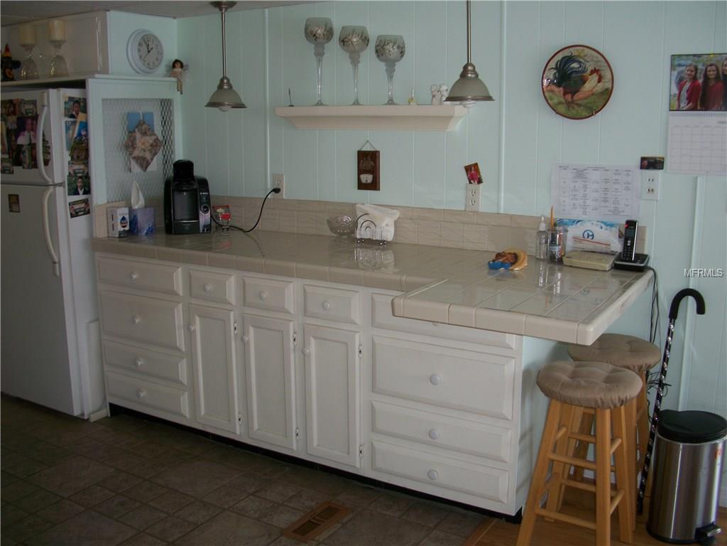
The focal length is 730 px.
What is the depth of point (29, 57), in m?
3.878
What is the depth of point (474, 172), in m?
3.181
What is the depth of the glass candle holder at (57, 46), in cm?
376.0
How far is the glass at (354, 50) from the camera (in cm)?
319.5
